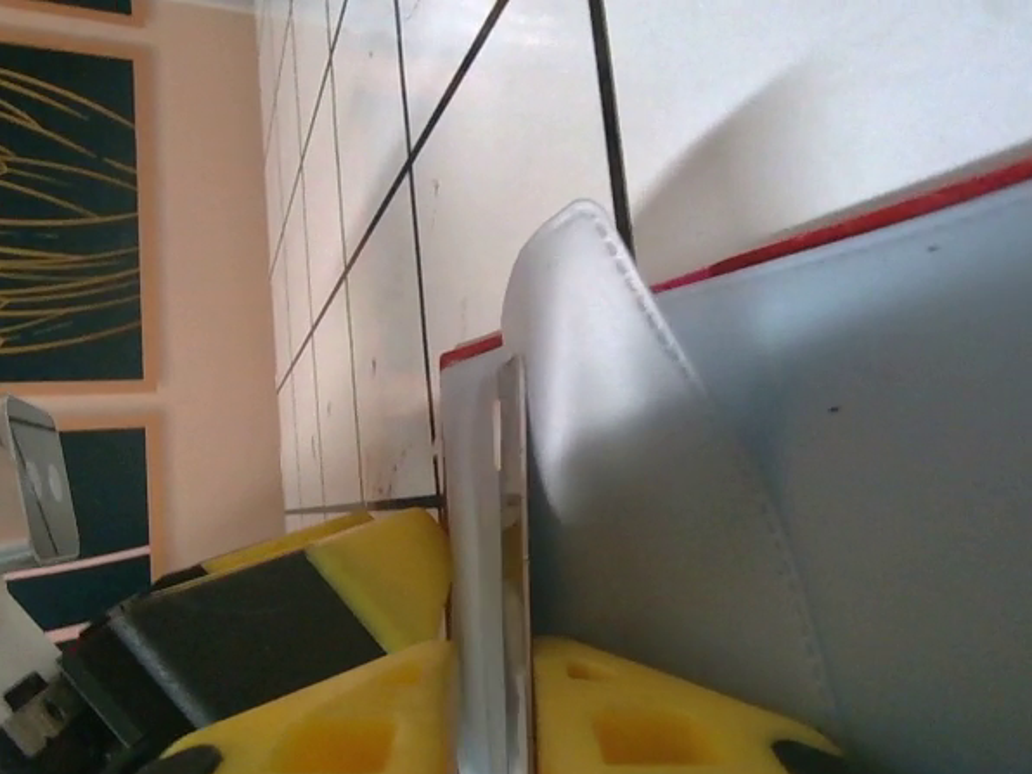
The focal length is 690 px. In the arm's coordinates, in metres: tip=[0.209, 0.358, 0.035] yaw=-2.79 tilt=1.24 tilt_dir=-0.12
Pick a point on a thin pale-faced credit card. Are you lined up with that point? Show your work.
Thin pale-faced credit card: pixel (511, 572)
Going straight down, the gripper lands at: (648, 649)
Offset right in the picture ≈ -0.006 m
Offset up in the picture ≈ 0.012 m
Picture right, in the arm's axes = (cos(yaw), sin(yaw)) = (cos(-2.79), sin(-2.79)) = (-0.939, -0.344)
Picture up, in the arm's axes = (-sin(yaw), cos(yaw)) = (0.344, -0.939)
Move = offset right × picture right + offset up × picture up = -0.006 × (-0.939, -0.344) + 0.012 × (0.344, -0.939) = (0.010, -0.009) m
Goal = tip + move = (0.209, 0.358) + (0.010, -0.009) = (0.219, 0.349) m
Length of the move = √(0.010² + (-0.009)²) = 0.013 m
Lined up (within 0.02 m)? 0.013 < 0.02, so yes
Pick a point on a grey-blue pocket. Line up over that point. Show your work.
Grey-blue pocket: pixel (755, 451)
Going straight down, the gripper lands at: (648, 649)
Offset right in the picture ≈ 0.026 m
Offset up in the picture ≈ 0.031 m
Picture right, in the arm's axes = (cos(yaw), sin(yaw)) = (cos(-2.79), sin(-2.79)) = (-0.939, -0.344)
Picture up, in the arm's axes = (-sin(yaw), cos(yaw)) = (0.344, -0.939)
Move = offset right × picture right + offset up × picture up = 0.026 × (-0.939, -0.344) + 0.031 × (0.344, -0.939) = (-0.014, -0.038) m
Goal = tip + move = (0.209, 0.358) + (-0.014, -0.038) = (0.195, 0.320) m
Length of the move = √((-0.014)² + (-0.038)²) = 0.040 m
Lined up already (within 0.02 m)? 0.040 ≥ 0.02, so no
